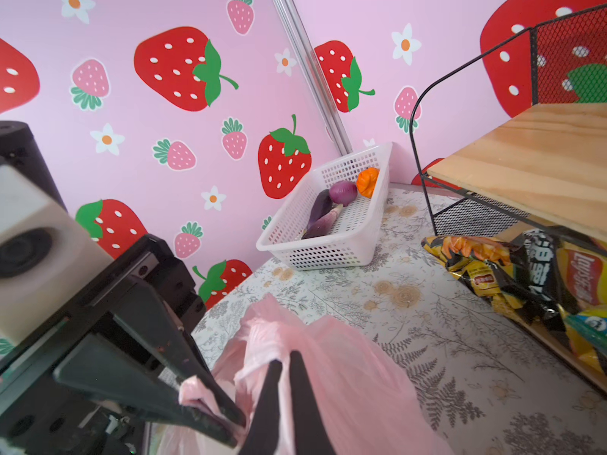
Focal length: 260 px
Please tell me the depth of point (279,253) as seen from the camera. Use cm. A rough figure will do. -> 55 cm
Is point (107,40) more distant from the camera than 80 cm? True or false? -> false
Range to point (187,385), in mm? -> 109 mm
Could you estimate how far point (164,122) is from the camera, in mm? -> 579 mm
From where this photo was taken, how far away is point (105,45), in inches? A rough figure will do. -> 20 in
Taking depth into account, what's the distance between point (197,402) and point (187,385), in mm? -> 8 mm
